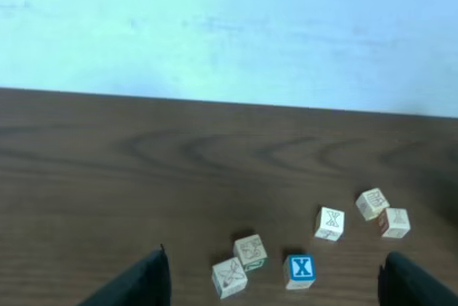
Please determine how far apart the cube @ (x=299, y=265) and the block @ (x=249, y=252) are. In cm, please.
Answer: 6.0 centimetres.
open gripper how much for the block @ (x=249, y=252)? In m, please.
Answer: 0.031 metres.
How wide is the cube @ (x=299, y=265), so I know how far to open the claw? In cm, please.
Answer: 3.5 centimetres.
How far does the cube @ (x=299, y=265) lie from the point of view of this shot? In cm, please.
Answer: 41.9 centimetres.
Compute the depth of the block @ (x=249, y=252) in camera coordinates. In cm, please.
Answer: 41.6 centimetres.
